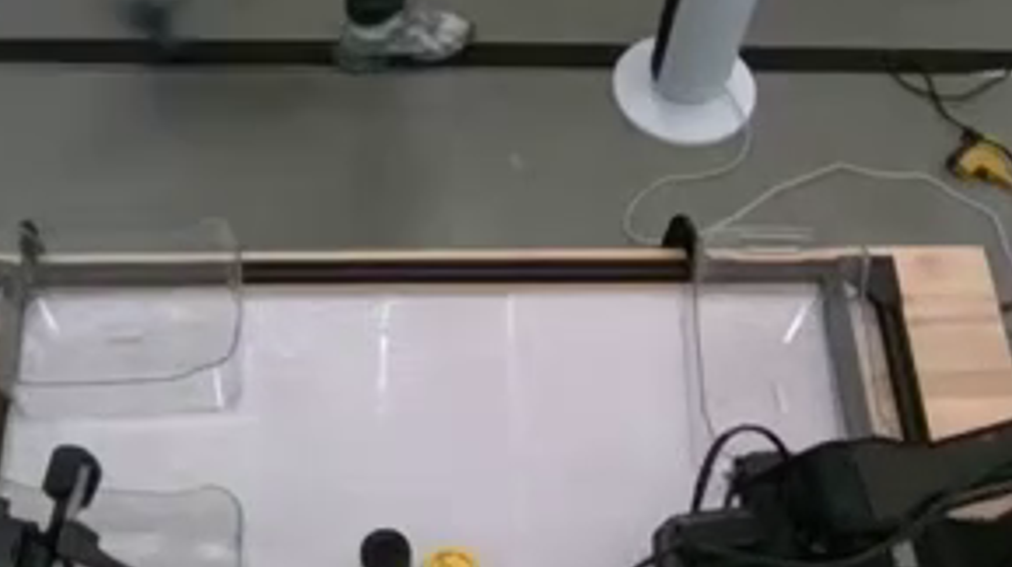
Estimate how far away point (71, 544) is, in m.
0.85
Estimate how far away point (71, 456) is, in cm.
85.9
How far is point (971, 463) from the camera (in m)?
0.69
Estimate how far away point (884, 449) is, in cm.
70.8
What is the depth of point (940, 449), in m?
0.70
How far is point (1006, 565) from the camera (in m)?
0.86
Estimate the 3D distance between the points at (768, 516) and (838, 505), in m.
0.07
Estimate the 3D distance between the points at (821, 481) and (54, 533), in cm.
56.0
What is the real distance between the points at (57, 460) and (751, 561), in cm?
51.7
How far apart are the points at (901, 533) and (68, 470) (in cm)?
59.3
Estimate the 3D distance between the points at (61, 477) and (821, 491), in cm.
54.7
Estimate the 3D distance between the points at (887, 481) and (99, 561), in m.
0.56
